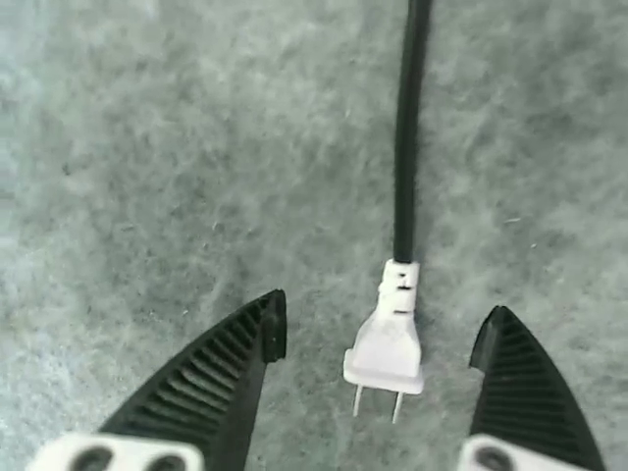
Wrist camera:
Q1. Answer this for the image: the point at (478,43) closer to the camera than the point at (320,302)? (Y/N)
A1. Y

